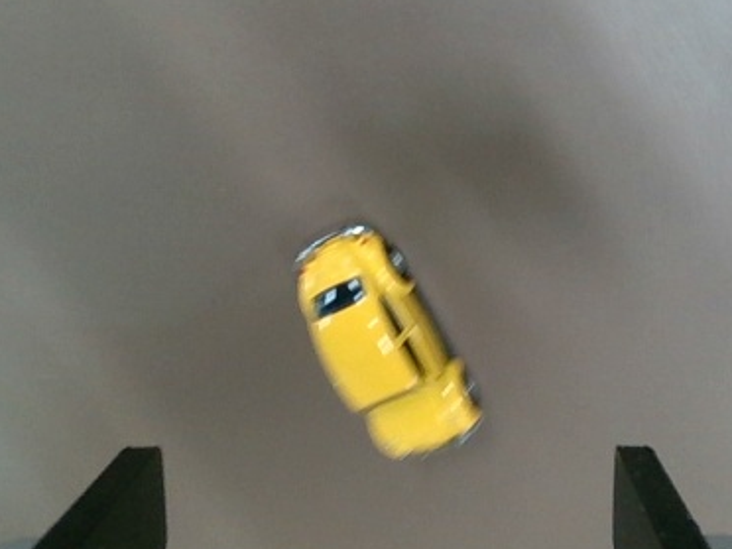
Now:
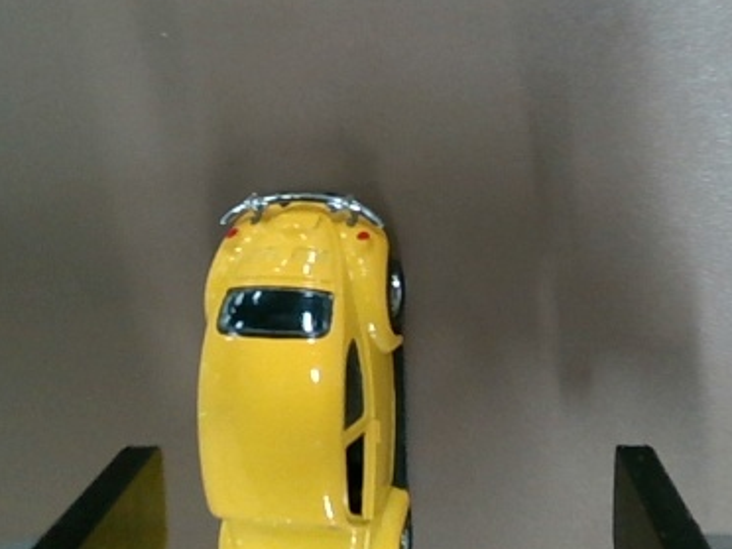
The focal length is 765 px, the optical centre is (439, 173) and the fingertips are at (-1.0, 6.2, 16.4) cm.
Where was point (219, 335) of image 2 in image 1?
[316, 322]
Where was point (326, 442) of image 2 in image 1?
[388, 349]
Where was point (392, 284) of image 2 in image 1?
[394, 257]
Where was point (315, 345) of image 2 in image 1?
[361, 305]
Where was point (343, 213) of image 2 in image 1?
[350, 236]
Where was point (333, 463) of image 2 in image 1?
[398, 358]
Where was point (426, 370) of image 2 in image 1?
[436, 294]
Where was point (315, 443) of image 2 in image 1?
[384, 352]
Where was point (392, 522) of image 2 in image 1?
[454, 375]
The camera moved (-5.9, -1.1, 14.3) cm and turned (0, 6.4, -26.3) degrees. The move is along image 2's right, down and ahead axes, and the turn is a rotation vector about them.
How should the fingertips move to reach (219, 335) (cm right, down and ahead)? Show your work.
Same point in image 1: (316, 322)
Lens distortion: small
With the camera's turn undone = (316, 322) rotated by (0, -6.4, 26.3) degrees = (174, 235)
Parallax in y = 235 - 335 = -100 px
Pixels from centre = 235 - 173 = 62 px
Depth = (focal length · move down - pixels from centre · move ahead) / parallax = (765 · (-1.1) - 62 · 14.3) / (-100) = (-841.5 - 886.6) / (-100) = -1728.1 / (-100) = 17.3 cm
Right of the camera = (x - centre x) · depth / focal length = (219 - 439) · 17.3 / 765 = -5.0 cm
Down from the camera = (y - centre y) · depth / focal length = (335 - 173) · 17.3 / 765 = 3.7 cm
Offset = (right, down, depth) - fingertips = (-5.0, 3.7, 17.3) - (-1.0, 6.2, 16.4) = (-4.0, -2.5, 0.9) cm
Would closing now pinch that exact spot? no
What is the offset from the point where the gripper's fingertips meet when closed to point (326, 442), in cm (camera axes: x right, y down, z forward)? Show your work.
Same point in image 1: (388, 349)
Lens distortion: small
With the camera's turn undone = (388, 349) rotated by (0, -6.4, 26.3) degrees = (229, 291)
Parallax in y = 291 - 442 = -151 px
Pixels from centre = 291 - 173 = 118 px
Depth = (focal length · move down - pixels from centre · move ahead) / parallax = (765 · (-1.1) - 118 · 14.3) / (-151) = (-841.5 - 1687.4) / (-151) = -2528.9 / (-151) = 16.7 cm
Right of the camera = (x - centre x) · depth / focal length = (326 - 439) · 16.7 / 765 = -2.5 cm
Down from the camera = (y - centre y) · depth / focal length = (442 - 173) · 16.7 / 765 = 5.9 cm
Offset = (right, down, depth) - fingertips = (-2.5, 5.9, 16.7) - (-1.0, 6.2, 16.4) = (-1.5, -0.3, 0.3) cm
Would closing now pinch that exact spot? yes
